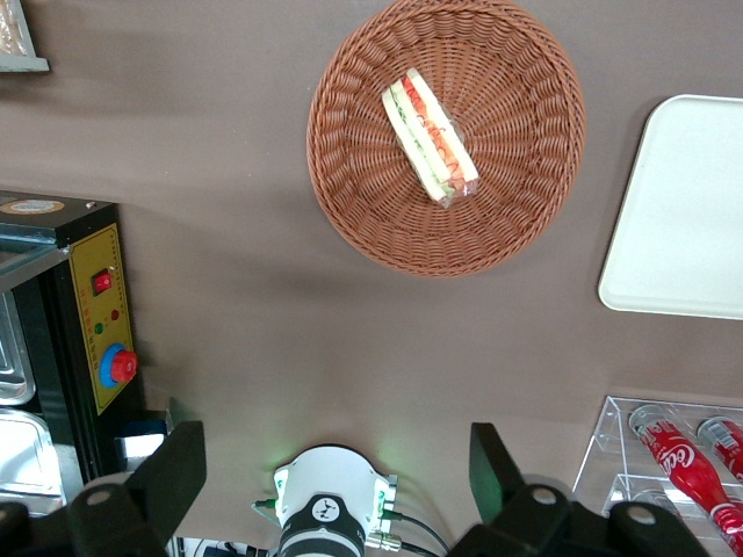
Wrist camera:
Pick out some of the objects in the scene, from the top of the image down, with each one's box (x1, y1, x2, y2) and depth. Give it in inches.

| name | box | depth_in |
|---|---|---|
| brown wicker basket | [308, 0, 585, 276] | 19.3 |
| wrapped sandwich | [382, 68, 478, 208] | 17.0 |
| white tray | [599, 95, 743, 319] | 22.2 |
| clear plastic bin | [574, 396, 743, 556] | 28.1 |
| red soda bottle | [629, 405, 743, 536] | 21.7 |

